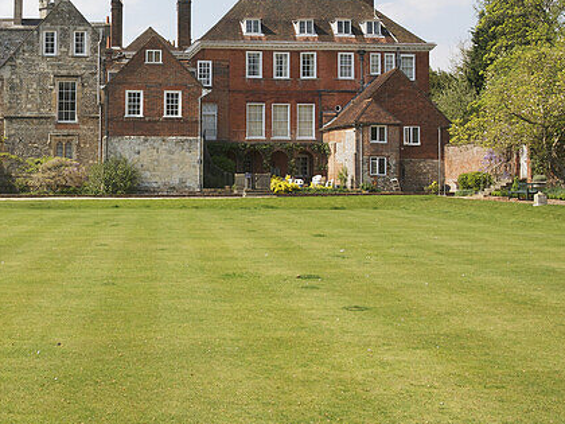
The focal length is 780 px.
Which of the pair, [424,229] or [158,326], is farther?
[424,229]

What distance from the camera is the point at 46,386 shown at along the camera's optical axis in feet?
21.5

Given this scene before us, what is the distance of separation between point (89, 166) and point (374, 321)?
3658 cm

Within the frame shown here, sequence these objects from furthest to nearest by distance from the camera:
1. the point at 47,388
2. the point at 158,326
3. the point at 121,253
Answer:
the point at 121,253 → the point at 158,326 → the point at 47,388

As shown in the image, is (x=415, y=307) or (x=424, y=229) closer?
(x=415, y=307)

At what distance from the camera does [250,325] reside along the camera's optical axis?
9338 mm

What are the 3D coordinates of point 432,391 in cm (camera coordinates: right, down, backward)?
(121, 149, -721)

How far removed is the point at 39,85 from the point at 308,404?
141 ft

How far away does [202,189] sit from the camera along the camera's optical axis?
152 ft

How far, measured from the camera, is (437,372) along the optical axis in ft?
25.5

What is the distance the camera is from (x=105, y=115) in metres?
44.4

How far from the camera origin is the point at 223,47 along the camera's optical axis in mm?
53029

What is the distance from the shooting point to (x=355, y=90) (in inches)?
2190

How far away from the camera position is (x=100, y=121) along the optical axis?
45.9 metres

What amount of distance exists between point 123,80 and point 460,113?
3028 centimetres

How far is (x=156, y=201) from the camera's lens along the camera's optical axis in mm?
35700

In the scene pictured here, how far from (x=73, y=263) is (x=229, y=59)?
41.3 m

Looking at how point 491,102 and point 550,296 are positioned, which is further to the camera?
point 491,102

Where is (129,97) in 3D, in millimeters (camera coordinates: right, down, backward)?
(-8903, -6662, -44645)

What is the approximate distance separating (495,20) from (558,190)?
34303mm

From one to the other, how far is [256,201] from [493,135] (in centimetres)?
1202

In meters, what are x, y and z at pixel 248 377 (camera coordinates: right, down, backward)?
(-0.34, 1.47, -7.28)

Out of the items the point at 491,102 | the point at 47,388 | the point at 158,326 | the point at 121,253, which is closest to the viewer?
the point at 47,388
